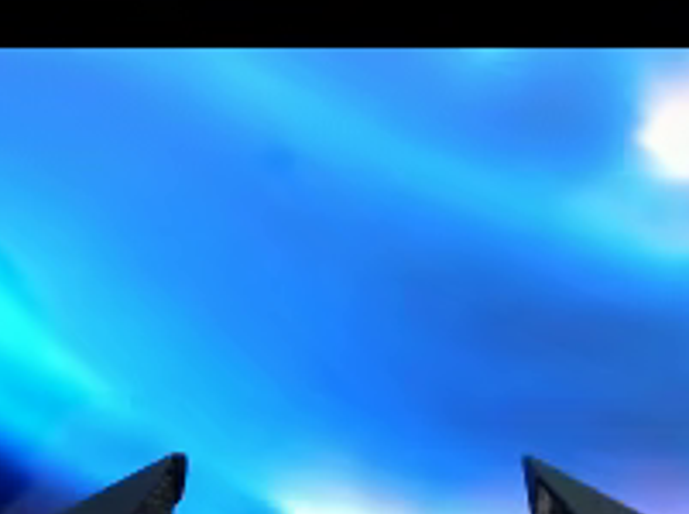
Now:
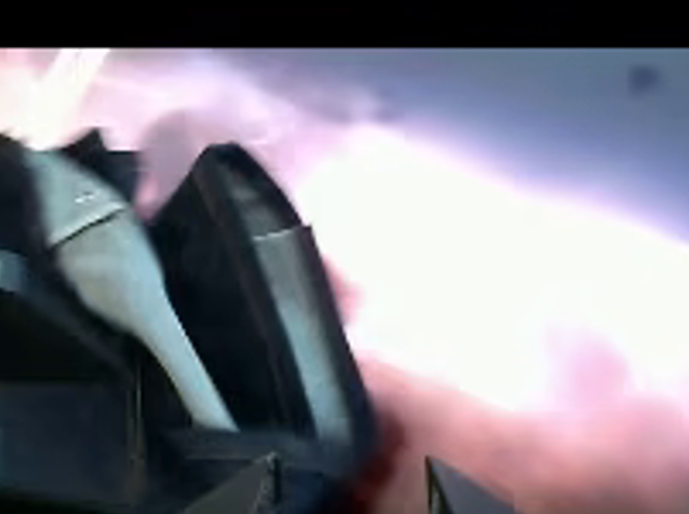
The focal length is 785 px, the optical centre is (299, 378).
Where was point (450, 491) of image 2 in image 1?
on the gripper
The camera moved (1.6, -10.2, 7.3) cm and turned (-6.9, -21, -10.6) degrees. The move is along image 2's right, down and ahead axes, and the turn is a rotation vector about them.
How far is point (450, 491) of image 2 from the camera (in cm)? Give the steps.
In image 1: it moves with the camera, so can't triangulate
Estimated depth ≈ 15.2 cm
